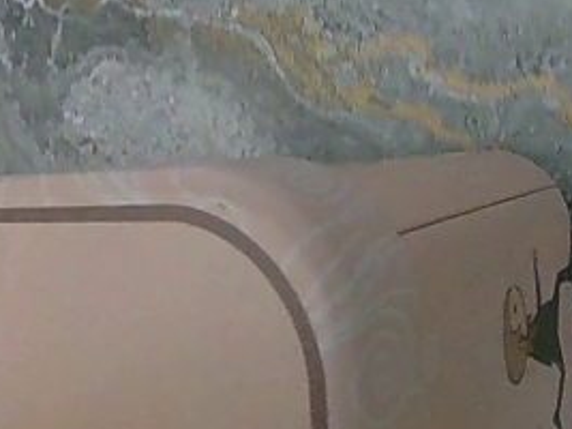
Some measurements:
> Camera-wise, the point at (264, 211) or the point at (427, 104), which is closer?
The point at (264, 211).
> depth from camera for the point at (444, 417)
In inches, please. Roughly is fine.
Roughly 3 inches.
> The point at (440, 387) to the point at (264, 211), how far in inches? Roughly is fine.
Roughly 1 inch.
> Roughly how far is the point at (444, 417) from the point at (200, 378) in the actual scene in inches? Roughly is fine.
Roughly 1 inch.
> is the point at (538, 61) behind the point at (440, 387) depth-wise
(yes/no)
Yes.
